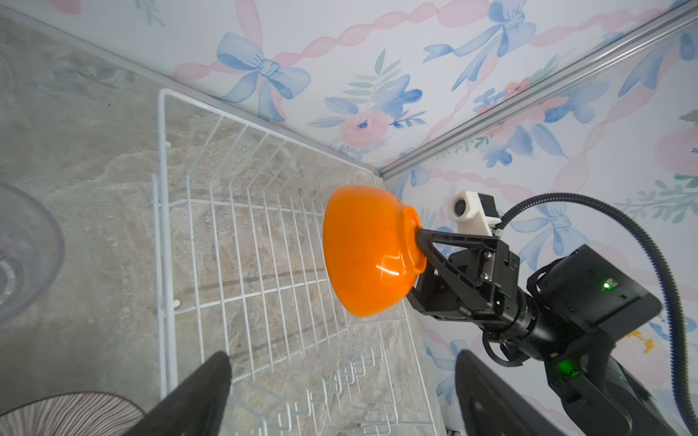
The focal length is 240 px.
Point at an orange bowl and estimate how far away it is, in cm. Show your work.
Pixel: (374, 258)
Edges: (325, 256), (415, 242)
Span in the image = √((415 - 325)² + (256 - 242)²) = 91 px
Physical span ≈ 7.9 cm
Depth = focal length × physical span / span in the image = 240 × 7.9 / 91 = 20.8 cm
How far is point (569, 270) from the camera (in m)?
0.244
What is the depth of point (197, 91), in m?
0.374
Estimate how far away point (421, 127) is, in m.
0.637
